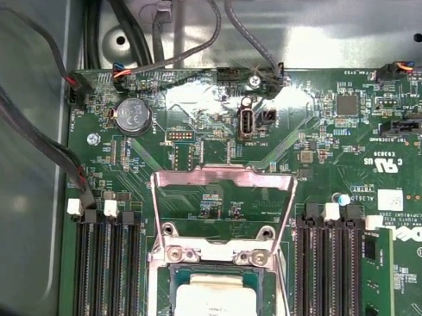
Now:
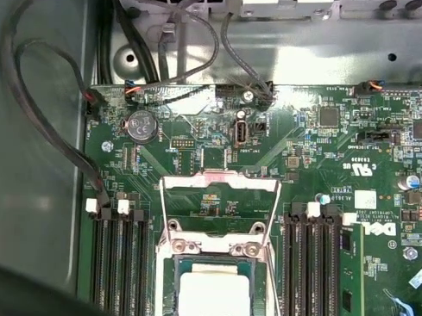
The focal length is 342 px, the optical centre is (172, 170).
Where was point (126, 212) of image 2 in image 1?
[114, 214]
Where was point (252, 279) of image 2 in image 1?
[259, 292]
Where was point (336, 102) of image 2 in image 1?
[356, 87]
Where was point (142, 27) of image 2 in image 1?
[135, 6]
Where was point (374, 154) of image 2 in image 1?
[399, 148]
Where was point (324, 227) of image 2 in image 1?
[343, 232]
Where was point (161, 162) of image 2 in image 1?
[155, 157]
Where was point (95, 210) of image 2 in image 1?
[78, 212]
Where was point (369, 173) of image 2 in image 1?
[395, 169]
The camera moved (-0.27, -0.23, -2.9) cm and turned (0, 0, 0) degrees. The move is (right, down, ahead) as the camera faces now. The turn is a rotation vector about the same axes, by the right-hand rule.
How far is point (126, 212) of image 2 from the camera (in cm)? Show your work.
Match in image 1: (114, 214)
Lens distortion: small
Corrected for the turn = (114, 214) rotated by (0, 0, 0) degrees = (114, 214)
Parallax in x = 114 - 126 = -12 px
Pixels from centre = 114 - 172 = -58 px
Depth = (focal length * move right - pixels from centre * move ahead) / parallax = (342 * (-0.27) - (-58) * (-2.9)) / (-12) = (-92.34 - 168.2) / (-12) = -260.54 / (-12) = 21.7 cm
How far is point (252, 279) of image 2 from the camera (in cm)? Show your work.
Match in image 1: (259, 292)
Lens distortion: small
Corrected for the turn = (259, 292) rotated by (0, 0, 0) degrees = (259, 292)
Parallax in y = 292 - 279 = 13 px
Pixels from centre = 292 - 170 = 122 px
Depth = (focal length * move down - pixels from centre * move ahead) / parallax = (342 * (-0.23) - 122 * (-2.9)) / 13 = (-78.66 - (-353.8)) / 13 = 275.14 / 13 = 21.2 cm
